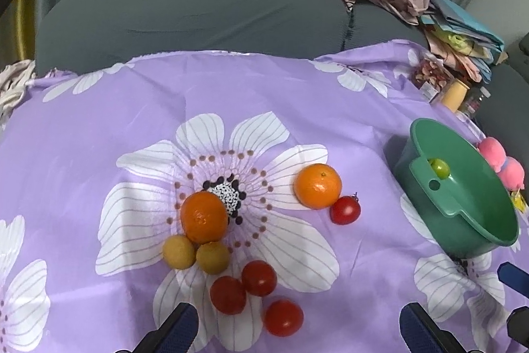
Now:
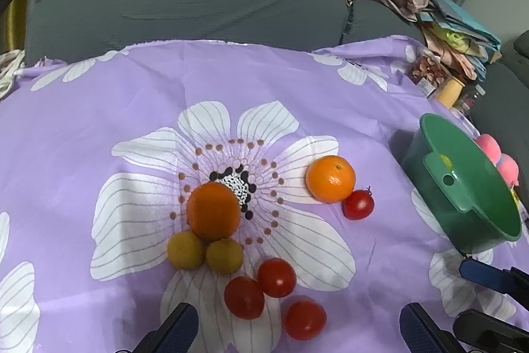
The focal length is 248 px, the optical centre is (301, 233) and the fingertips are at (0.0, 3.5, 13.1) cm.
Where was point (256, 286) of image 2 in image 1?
[239, 285]
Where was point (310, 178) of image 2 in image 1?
[298, 186]
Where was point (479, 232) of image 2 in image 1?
[471, 236]
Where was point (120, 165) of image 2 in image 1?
[123, 175]
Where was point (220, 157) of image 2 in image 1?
[212, 167]
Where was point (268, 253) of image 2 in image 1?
[254, 255]
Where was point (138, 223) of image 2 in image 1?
[138, 227]
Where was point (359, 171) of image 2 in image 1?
[347, 178]
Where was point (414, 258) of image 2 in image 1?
[399, 262]
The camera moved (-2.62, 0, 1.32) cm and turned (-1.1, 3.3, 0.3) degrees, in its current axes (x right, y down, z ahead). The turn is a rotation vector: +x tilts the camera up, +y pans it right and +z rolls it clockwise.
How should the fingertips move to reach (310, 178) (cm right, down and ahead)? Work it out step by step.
Same point in image 1: (298, 186)
Lens distortion: small
Without the rotation = (298, 186) rotated by (1.1, -3.3, -0.3) degrees = (283, 181)
Disparity in x = 283 − 310 = -27 px
Pixels from centre = 283 − 301 = -18 px
Depth = (focal length × move right − pixels from centre × move ahead) / disparity = (248 × (-2.62) − (-18) × 1.32) / (-27) = (-649.76 − (-23.76)) / (-27) = -626 / (-27) = 23.2 cm
Right of the camera = (x − centre x) × depth / focal length = (310 − 301) × 23.2 / 248 = 0.8 cm
Down from the camera = (y − centre y) × depth / focal length = (178 − 233) × 23.2 / 248 = -5.1 cm
Offset = (right, down, depth) − fingertips = (0.8, -5.1, 23.2) − (0.0, 3.5, 13.1) = (0.8, -8.6, 10.1) cm
Would closing now pinch that exact spot? no
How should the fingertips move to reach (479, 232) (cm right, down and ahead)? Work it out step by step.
Same point in image 1: (471, 236)
Lens distortion: too large to triangulate
Depth by eye ≈ 21.8 cm
Right of the camera ≈ 19.3 cm
Down from the camera ≈ -0.1 cm
Offset = (right, down, depth) − fingertips = (19.3, -0.1, 21.8) − (0.0, 3.5, 13.1) = (19.3, -3.6, 8.7) cm
Would closing now pinch that exact spot? no
